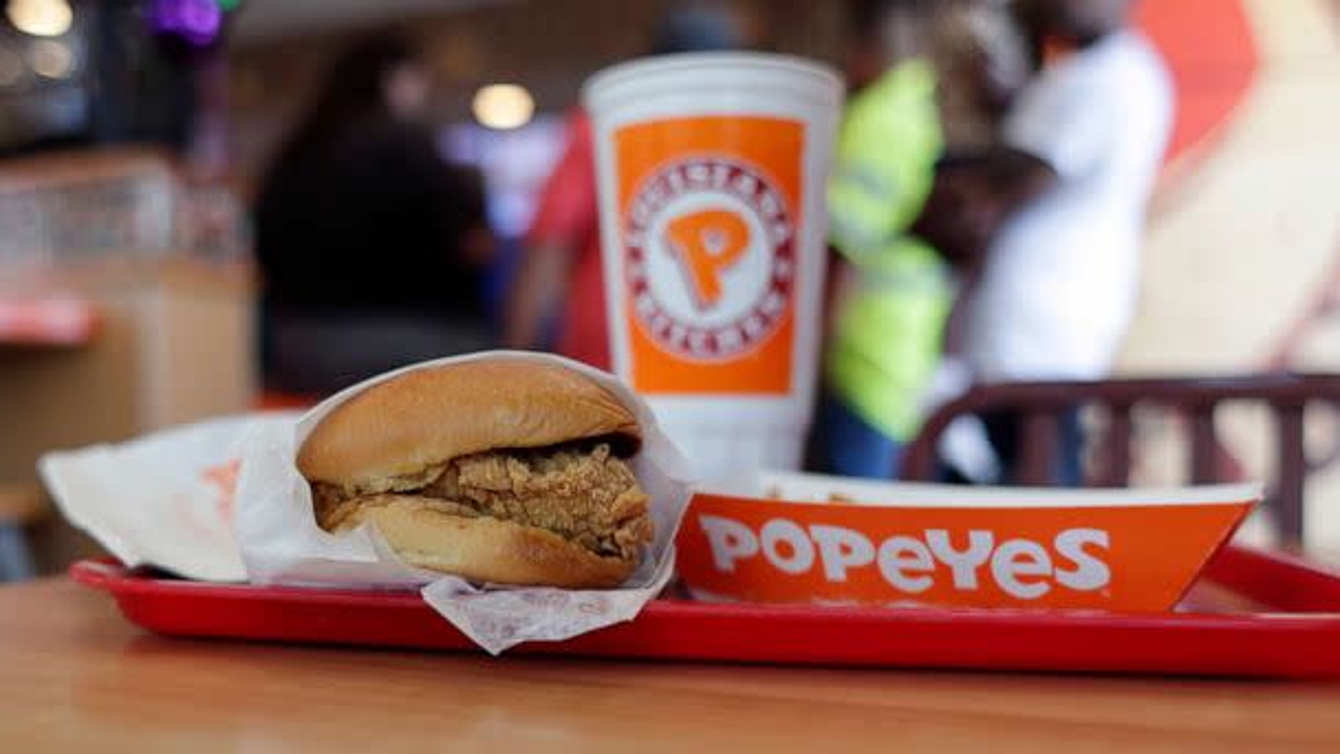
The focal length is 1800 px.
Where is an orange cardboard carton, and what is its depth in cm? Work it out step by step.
Pixel: (955, 543)
Opposite edges: (682, 543), (1241, 521)
Size in pixels = √((1241 − 682)² + (543 − 521)²) = 559 px
True size ≈ 18.0 cm
Distance = focal length × true size / size in pixels = 1800 × 18.0 / 559 = 58.0 cm
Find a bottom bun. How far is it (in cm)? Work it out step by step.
Pixel: (483, 545)
Opposite edges: (347, 514), (627, 578)
Size in pixels = √((627 − 347)² + (578 − 514)²) = 287 px
True size ≈ 9.0 cm
Distance = focal length × true size / size in pixels = 1800 × 9.0 / 287 = 56.4 cm
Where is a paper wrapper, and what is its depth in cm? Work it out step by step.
Pixel: (461, 602)
Opposite edges: (236, 519), (673, 550)
Size in pixels = √((673 − 236)² + (550 − 519)²) = 438 px
True size ≈ 14.0 cm
Distance = focal length × true size / size in pixels = 1800 × 14.0 / 438 = 57.5 cm
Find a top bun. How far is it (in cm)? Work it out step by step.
Pixel: (461, 417)
Opposite edges: (303, 444), (611, 395)
Size in pixels = √((611 − 303)² + (444 − 395)²) = 312 px
True size ≈ 9.8 cm
Distance = focal length × true size / size in pixels = 1800 × 9.8 / 312 = 56.5 cm
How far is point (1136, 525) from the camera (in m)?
0.557
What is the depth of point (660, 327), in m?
0.722
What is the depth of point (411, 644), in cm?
57.7
